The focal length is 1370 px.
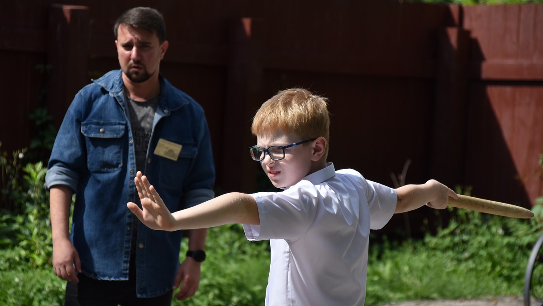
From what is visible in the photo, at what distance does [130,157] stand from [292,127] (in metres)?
1.83

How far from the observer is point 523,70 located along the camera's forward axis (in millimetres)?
14672

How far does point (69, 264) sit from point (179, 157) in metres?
0.81

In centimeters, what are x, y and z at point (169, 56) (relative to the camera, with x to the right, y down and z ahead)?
(-92, -87, 1239)

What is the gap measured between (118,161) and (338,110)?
8.90 m

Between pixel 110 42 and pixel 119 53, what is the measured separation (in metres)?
5.58

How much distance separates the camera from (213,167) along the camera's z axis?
6582 mm

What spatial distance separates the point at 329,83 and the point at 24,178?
5.21 metres

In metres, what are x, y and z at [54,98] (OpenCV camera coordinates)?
(-1.75, -0.44, 11.05)

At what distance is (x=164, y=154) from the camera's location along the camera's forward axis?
241 inches

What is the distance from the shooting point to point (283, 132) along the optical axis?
4.32 m

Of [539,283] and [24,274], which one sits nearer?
[24,274]

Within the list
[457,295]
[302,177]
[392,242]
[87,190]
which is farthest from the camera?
[392,242]

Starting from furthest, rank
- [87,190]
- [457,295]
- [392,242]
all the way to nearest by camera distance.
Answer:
[392,242] → [457,295] → [87,190]

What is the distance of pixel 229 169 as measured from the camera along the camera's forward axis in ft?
43.2

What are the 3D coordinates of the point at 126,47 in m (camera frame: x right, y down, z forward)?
(-0.65, -0.47, 6.17)

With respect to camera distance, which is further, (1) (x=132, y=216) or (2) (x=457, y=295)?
(2) (x=457, y=295)

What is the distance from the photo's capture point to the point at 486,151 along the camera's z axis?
15375 millimetres

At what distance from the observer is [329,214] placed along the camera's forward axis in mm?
4180

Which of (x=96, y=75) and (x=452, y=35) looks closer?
(x=96, y=75)

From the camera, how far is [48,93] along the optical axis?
11.2 meters

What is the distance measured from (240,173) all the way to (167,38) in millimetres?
1472

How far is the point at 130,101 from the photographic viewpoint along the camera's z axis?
20.3 ft
